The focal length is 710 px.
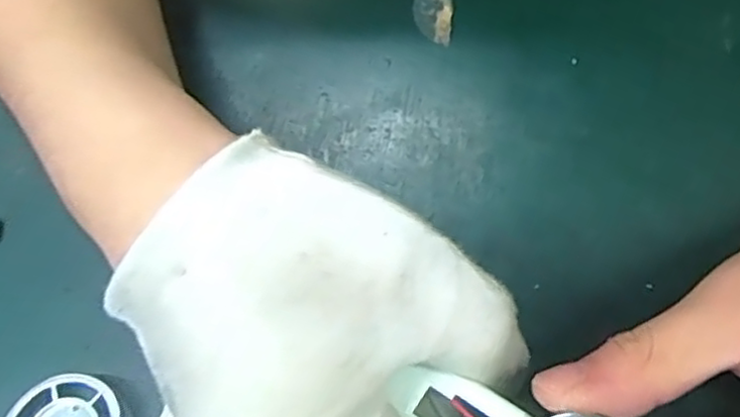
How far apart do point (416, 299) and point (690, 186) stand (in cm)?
13.9

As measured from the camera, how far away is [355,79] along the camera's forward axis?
294mm

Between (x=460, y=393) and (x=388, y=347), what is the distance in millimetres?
30

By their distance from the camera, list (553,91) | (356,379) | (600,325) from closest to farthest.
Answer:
1. (356,379)
2. (600,325)
3. (553,91)

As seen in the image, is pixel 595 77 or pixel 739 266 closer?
pixel 739 266

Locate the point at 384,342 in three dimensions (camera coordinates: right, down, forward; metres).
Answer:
(0.004, 0.032, 0.170)

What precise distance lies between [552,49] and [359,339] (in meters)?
0.17

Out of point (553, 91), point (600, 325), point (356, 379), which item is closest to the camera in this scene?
point (356, 379)

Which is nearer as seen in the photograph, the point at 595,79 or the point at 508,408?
the point at 508,408

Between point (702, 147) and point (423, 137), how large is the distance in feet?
0.36

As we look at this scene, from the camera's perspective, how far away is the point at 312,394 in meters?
0.17

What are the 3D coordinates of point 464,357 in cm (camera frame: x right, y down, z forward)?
(2.4, 3.8, 17.8)

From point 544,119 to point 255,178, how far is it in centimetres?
13.3

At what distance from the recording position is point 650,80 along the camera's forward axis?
0.877ft

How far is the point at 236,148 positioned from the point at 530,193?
0.12 meters

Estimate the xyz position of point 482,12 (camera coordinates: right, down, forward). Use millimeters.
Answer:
(47, -82, 292)

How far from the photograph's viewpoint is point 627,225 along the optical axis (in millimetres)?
254

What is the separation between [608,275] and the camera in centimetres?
25.1

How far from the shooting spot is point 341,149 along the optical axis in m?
0.29

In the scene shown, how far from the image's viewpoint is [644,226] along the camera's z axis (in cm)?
25.2

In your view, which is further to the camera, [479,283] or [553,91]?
[553,91]

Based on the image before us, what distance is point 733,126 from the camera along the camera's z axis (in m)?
0.25

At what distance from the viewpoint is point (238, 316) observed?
0.567 feet
